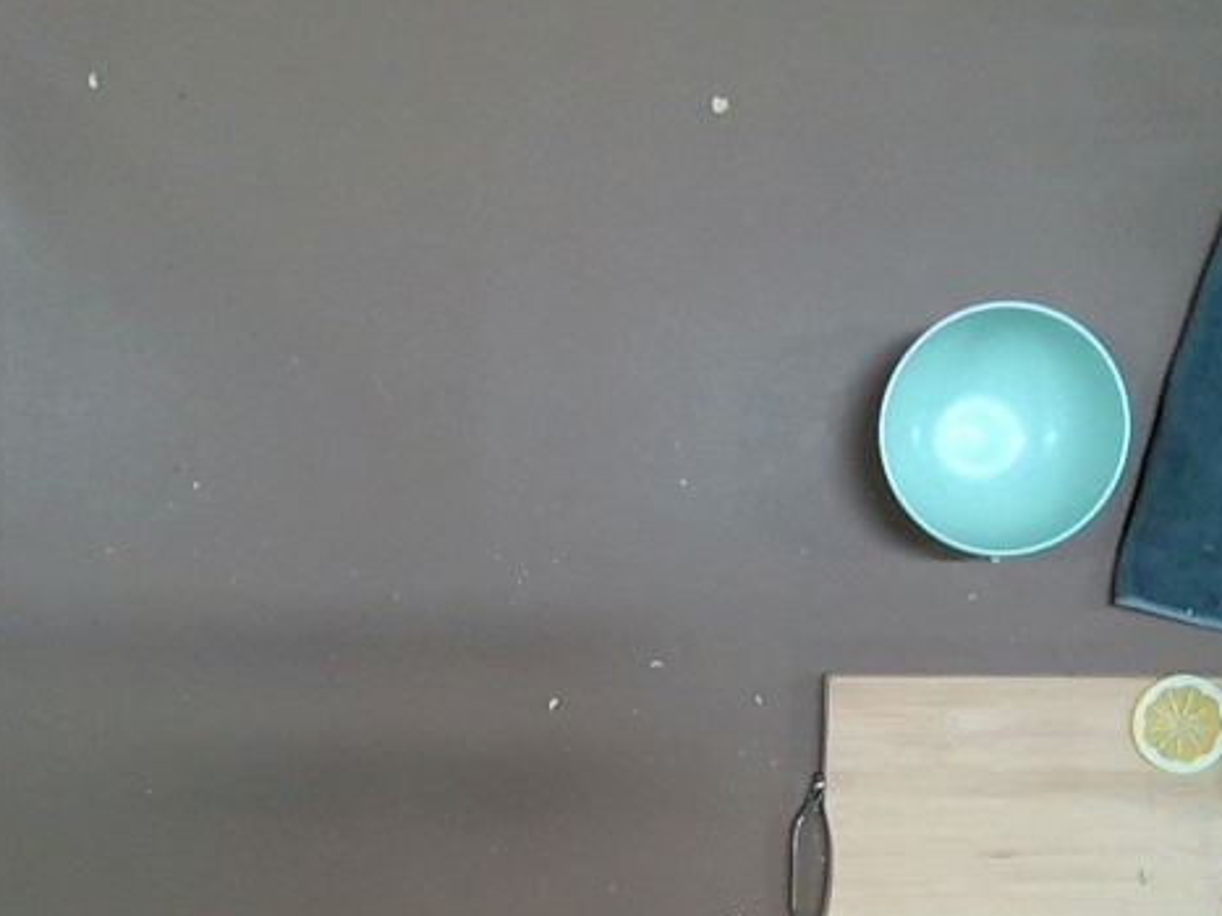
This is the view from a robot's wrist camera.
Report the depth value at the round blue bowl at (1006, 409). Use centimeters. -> It's roughly 57.3 cm from the lens.
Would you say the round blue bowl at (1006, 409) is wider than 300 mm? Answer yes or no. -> no
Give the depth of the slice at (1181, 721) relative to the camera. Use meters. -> About 0.588 m from the camera.
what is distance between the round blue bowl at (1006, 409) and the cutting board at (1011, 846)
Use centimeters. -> Looks like 25.6 cm.
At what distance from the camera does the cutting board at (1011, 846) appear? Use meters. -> It's about 0.599 m away.
